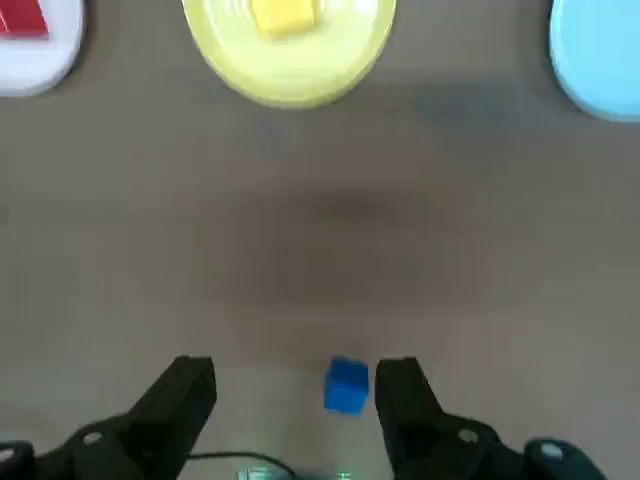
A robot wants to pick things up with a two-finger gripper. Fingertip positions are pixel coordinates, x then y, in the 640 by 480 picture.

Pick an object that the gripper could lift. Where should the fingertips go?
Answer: [[314, 382], [379, 383]]

